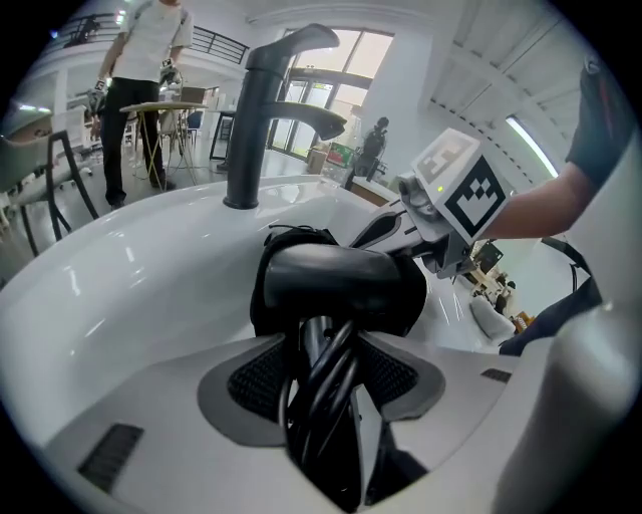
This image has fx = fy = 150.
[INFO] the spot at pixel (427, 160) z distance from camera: 11.3 cm
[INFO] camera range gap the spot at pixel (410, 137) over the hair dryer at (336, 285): 214.3 cm
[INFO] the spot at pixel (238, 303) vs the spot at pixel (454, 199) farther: the spot at pixel (238, 303)
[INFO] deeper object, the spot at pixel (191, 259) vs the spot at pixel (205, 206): the spot at pixel (205, 206)
